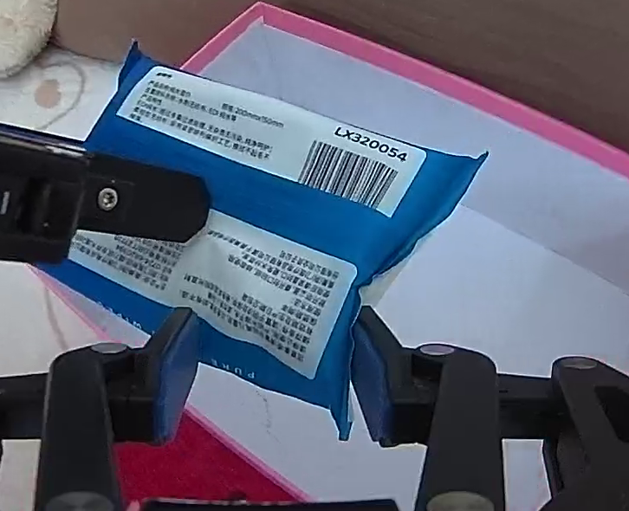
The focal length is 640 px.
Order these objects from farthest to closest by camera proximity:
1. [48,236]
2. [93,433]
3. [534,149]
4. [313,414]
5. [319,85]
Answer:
[319,85]
[313,414]
[534,149]
[48,236]
[93,433]

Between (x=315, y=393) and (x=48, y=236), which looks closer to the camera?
(x=48, y=236)

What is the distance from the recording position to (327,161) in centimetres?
14.3

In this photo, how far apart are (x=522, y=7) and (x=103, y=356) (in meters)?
0.28

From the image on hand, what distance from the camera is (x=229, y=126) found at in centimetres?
15.1

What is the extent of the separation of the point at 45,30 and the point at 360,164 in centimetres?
46.2

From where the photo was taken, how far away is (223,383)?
36.4 cm

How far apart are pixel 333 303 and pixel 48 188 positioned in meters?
0.07

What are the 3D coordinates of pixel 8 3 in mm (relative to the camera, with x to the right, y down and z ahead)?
(-251, -203, 458)

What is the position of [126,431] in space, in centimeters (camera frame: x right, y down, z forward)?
(-2.8, 2.7, 9.2)

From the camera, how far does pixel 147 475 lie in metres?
0.34

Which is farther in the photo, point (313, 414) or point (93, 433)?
point (313, 414)

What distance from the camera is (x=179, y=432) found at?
0.35 metres

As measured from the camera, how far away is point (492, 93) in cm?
30.2

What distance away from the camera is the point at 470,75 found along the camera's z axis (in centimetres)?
33.7

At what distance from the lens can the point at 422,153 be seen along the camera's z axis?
0.14m

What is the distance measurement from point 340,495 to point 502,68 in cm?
24.0

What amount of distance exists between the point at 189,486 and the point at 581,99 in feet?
0.95

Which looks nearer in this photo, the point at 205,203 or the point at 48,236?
the point at 48,236

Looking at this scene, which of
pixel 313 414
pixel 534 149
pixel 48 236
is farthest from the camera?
pixel 313 414

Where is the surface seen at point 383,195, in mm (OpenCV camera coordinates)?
(15, -13, 140)

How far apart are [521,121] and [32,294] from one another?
324mm

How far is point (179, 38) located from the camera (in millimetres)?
440
